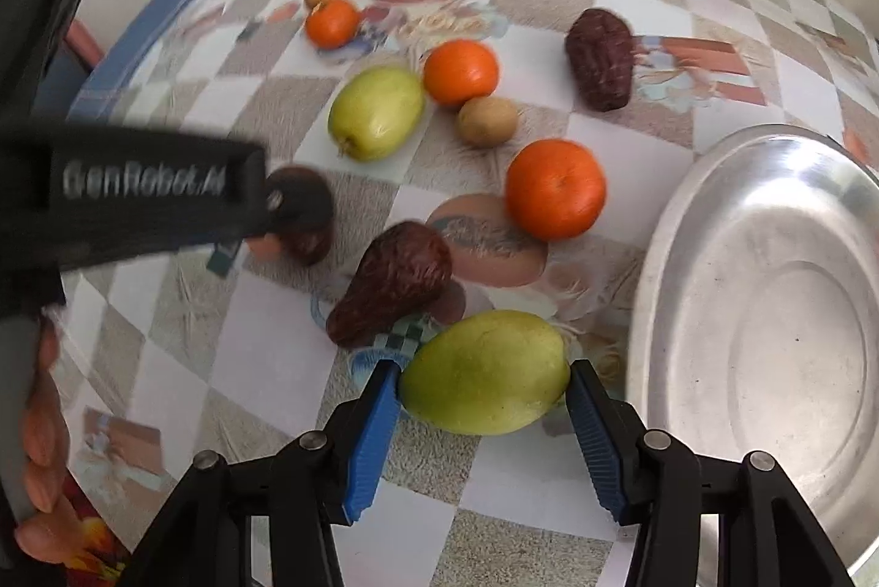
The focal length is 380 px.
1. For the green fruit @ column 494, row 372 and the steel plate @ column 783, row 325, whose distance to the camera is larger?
The steel plate.
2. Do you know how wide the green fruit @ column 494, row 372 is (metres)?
Roughly 0.039 m.
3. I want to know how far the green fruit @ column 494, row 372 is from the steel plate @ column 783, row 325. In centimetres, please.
Roughly 14.8 cm.
